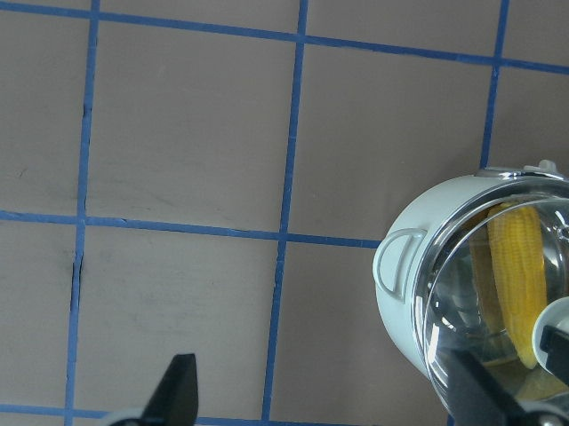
Can you measure the lid at (502, 279) to the corn at (514, 232)?
Approximately 2.1 inches.
How long is the corn at (514, 232) physically?
About 6.8 inches, I think.
What's the depth of the corn at (514, 232) in this frame?
Around 16.8 inches.
